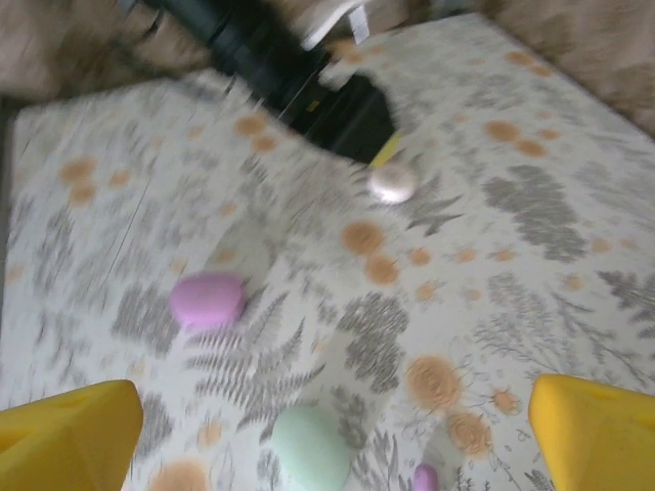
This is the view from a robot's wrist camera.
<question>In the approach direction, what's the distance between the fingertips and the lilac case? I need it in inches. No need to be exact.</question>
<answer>It's 8 inches.</answer>
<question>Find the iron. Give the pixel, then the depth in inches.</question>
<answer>I can't tell, because I don't see any iron.</answer>
